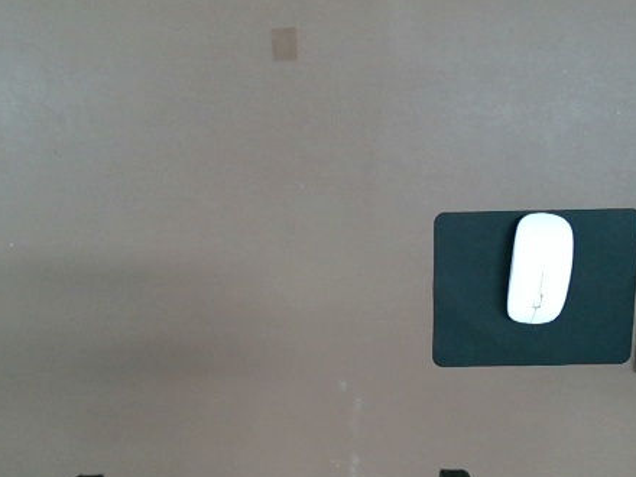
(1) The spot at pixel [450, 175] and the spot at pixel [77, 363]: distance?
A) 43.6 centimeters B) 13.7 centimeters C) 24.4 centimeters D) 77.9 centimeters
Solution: A
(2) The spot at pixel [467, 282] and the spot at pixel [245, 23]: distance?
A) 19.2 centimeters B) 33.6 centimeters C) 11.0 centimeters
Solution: B
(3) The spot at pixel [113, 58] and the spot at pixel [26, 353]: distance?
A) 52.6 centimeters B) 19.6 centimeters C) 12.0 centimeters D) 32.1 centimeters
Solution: D
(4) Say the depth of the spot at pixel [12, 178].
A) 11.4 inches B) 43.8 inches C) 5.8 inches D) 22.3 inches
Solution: D
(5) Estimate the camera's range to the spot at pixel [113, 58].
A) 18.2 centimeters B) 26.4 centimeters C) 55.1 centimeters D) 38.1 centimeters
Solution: C
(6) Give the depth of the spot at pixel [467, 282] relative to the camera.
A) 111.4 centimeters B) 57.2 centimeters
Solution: B
